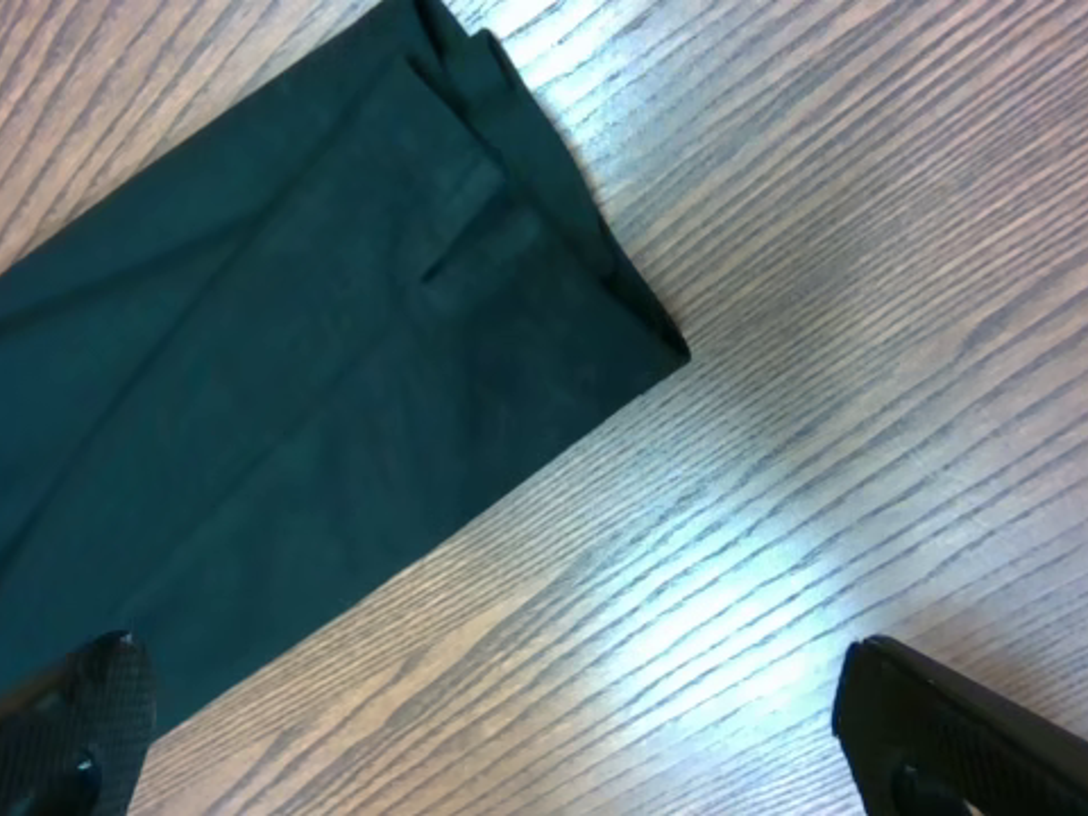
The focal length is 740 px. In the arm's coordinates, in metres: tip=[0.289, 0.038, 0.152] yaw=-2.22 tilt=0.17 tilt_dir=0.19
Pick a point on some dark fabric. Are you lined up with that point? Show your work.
Dark fabric: pixel (343, 318)
Where the gripper would land: (556, 376)
Gap right in the image ≈ -0.073 m
Gap up in the image ≈ 0.014 m
Image right, in the arm's axes = (cos(yaw), sin(yaw)) = (cos(-2.22), sin(-2.22)) = (-0.605, -0.797)
Image up, in the arm's axes = (-sin(yaw), cos(yaw)) = (0.797, -0.605)
Move = gap right × image right + gap up × image up = -0.073 × (-0.605, -0.797) + 0.014 × (0.797, -0.605) = (0.055, 0.050) m
New position = tip + move = (0.289, 0.038) + (0.055, 0.050) = (0.344, 0.088) m
Distance to move = √(0.055² + 0.050²) = 0.074 m
Lined up (within 0.02 m)? 0.074 ≥ 0.02, so no
